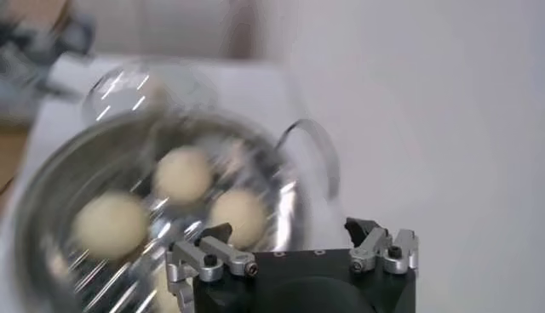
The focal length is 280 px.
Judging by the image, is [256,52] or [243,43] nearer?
[256,52]

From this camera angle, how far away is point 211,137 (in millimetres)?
422

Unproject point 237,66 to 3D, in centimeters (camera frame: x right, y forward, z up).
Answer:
(-11.6, 84.9, 28.0)

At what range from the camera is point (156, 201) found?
386 millimetres

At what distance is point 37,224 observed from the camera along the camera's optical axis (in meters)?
0.31

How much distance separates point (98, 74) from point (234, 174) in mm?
537

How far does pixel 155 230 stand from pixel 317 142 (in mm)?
394

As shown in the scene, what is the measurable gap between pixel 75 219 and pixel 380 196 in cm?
42.9

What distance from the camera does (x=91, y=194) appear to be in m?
0.37

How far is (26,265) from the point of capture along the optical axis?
271mm

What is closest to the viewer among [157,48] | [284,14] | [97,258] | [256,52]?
[97,258]

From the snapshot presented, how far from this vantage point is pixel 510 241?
295 millimetres

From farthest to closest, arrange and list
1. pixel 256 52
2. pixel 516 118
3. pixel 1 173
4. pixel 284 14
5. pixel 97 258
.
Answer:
pixel 1 173 > pixel 256 52 > pixel 284 14 > pixel 97 258 > pixel 516 118

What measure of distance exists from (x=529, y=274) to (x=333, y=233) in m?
0.33

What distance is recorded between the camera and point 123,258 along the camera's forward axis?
333 millimetres

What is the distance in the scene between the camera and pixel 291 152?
0.68 metres

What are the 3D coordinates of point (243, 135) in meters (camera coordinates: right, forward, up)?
(-0.046, 0.400, 0.034)

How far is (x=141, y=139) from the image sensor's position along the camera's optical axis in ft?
1.32

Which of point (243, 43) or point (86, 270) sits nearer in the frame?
point (86, 270)

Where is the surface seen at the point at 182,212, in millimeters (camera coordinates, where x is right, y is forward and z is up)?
(-126, 383, -71)

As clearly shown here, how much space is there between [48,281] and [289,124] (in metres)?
0.56

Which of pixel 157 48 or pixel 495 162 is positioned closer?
pixel 495 162

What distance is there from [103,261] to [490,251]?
0.44 metres
